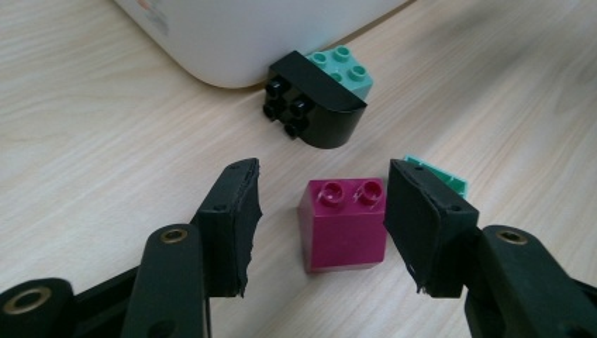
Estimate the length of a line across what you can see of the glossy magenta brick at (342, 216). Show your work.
Actual span ≈ 3.8 cm
Edge pixels: (341, 180), (344, 270)
Apparent span = √((344 - 341)² + (270 - 180)²) = 90 px
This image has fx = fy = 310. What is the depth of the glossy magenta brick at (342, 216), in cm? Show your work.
Depth = focal length × actual span / apparent span = 310 × 3.8 / 90 = 13.1 cm
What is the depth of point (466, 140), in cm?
18.7
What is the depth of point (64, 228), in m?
0.13
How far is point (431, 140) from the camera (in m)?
0.18
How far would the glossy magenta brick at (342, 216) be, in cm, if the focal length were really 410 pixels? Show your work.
Depth = focal length × actual span / apparent span = 410 × 3.8 / 90 = 17.3 cm
